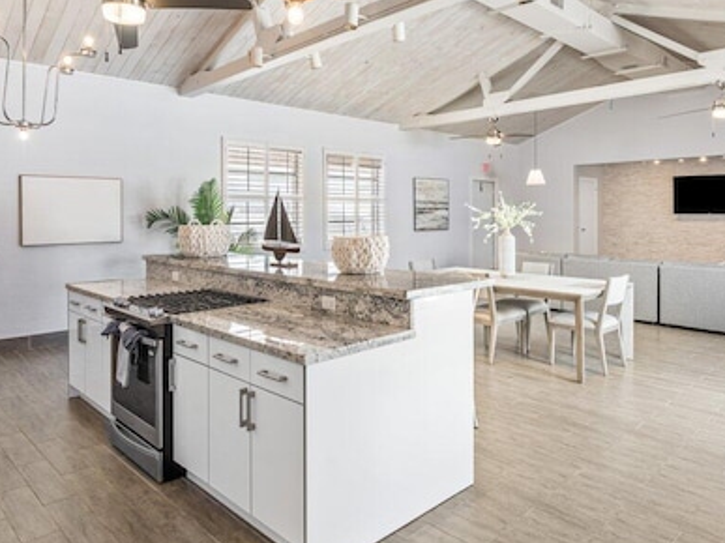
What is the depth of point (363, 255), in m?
3.092
